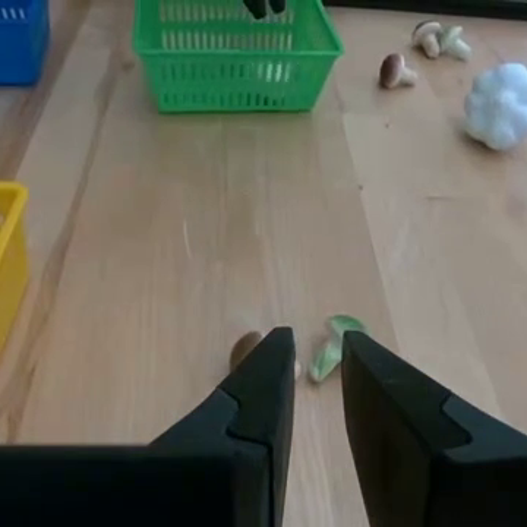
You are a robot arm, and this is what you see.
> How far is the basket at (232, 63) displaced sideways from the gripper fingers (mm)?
left: 44
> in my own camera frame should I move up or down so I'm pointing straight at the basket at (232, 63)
up
